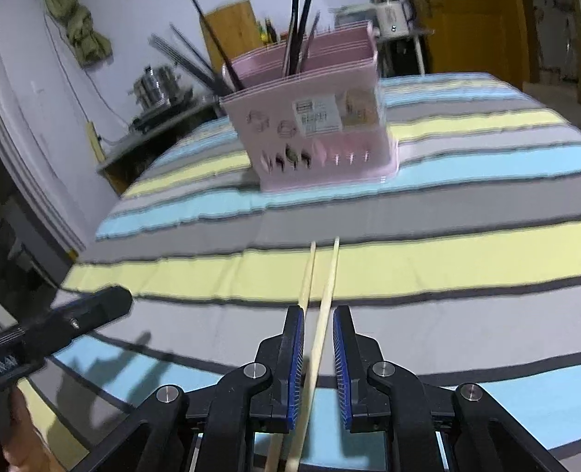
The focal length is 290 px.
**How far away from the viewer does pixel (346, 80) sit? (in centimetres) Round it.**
19 cm

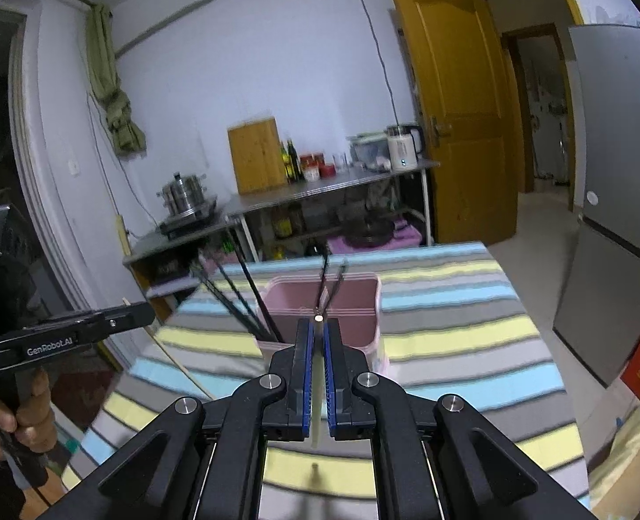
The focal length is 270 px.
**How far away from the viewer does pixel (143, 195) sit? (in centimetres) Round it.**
154 cm

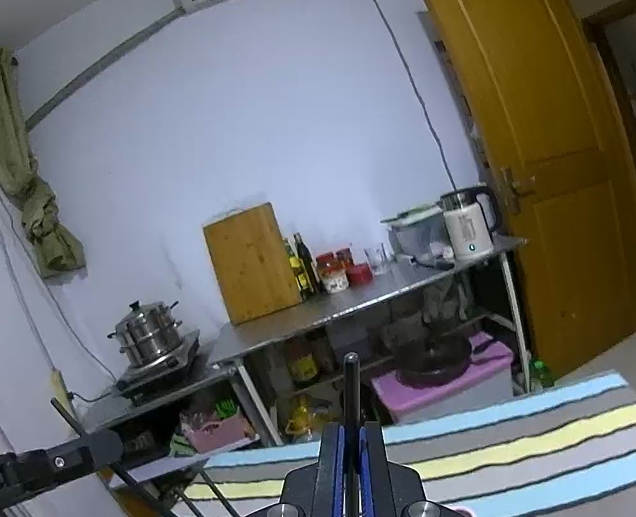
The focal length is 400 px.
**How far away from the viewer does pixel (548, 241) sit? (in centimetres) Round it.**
144 cm

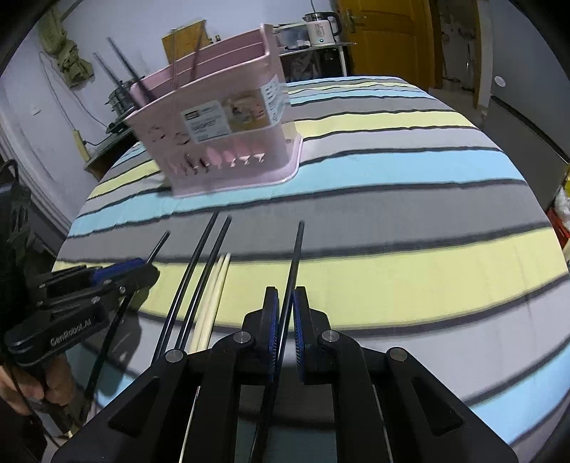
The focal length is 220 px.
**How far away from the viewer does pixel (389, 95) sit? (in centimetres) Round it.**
26 cm

